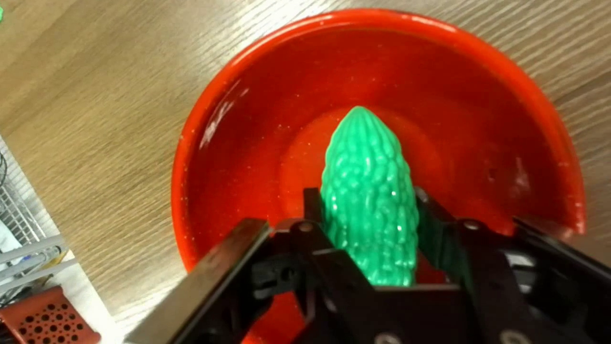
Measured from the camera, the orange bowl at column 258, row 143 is eighteen centimetres away.
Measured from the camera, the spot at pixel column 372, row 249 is fifteen centimetres away.
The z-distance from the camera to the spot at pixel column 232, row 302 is nine centimetres.
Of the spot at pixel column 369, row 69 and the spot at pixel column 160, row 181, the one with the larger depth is the spot at pixel column 160, row 181.
